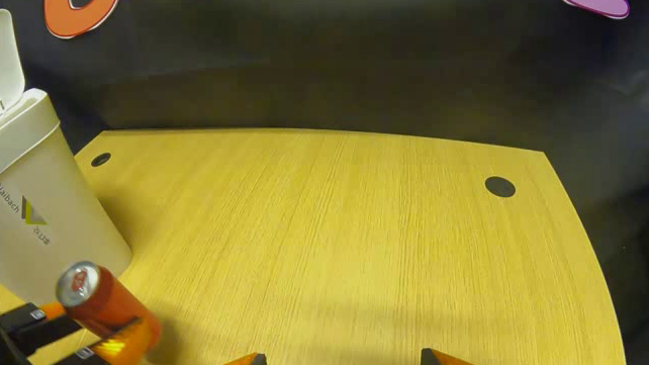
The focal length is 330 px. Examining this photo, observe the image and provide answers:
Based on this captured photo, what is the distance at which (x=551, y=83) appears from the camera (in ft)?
1.470

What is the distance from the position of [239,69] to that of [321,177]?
0.276m

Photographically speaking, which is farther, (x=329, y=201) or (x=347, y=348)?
(x=329, y=201)

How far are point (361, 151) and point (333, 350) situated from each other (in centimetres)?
40.8

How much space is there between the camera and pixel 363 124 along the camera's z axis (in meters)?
0.627

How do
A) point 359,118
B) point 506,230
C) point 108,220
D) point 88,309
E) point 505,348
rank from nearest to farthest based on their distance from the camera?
1. point 88,309
2. point 505,348
3. point 108,220
4. point 506,230
5. point 359,118

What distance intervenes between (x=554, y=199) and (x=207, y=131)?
0.728 metres

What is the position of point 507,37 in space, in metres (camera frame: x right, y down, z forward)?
(0.285, -0.273, 0.413)

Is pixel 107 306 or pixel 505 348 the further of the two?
pixel 505 348

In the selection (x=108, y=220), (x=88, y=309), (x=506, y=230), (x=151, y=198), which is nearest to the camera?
(x=88, y=309)

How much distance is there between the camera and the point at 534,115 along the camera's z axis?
51.3cm

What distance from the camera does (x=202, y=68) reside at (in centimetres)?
55.8

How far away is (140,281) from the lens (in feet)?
1.290

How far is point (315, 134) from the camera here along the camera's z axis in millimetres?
659

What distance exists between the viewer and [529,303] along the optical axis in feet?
1.087

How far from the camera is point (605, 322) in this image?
28.1cm

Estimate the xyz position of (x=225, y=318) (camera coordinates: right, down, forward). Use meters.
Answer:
(-0.123, 0.184, 0.350)

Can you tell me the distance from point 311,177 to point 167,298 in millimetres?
318

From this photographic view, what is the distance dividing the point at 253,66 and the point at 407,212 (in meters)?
0.393

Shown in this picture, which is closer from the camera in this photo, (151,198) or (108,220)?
(108,220)

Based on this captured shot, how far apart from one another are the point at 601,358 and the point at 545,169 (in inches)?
16.90

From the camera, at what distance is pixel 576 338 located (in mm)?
275

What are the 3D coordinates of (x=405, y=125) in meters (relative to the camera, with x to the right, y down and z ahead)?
(0.156, -0.127, 0.610)
